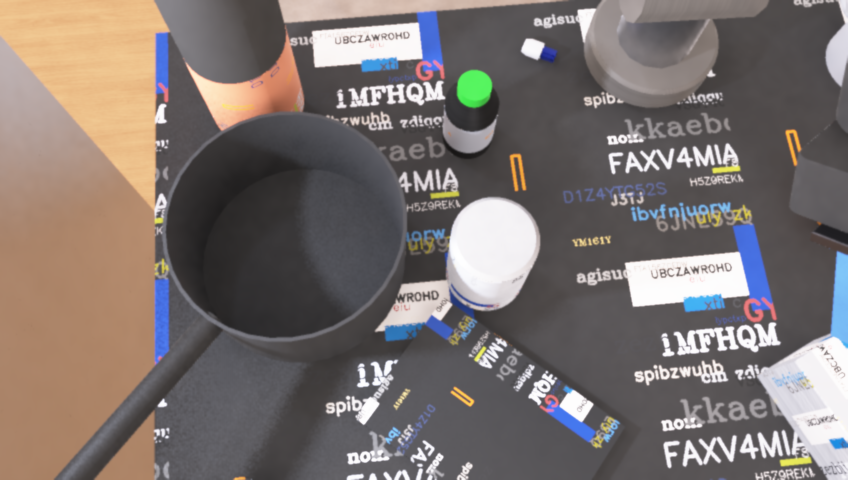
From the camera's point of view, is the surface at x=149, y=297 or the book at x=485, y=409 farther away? the surface at x=149, y=297
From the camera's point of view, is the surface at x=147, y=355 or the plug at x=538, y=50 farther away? the surface at x=147, y=355
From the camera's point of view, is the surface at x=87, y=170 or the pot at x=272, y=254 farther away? the surface at x=87, y=170
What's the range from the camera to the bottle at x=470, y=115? 72.5 centimeters
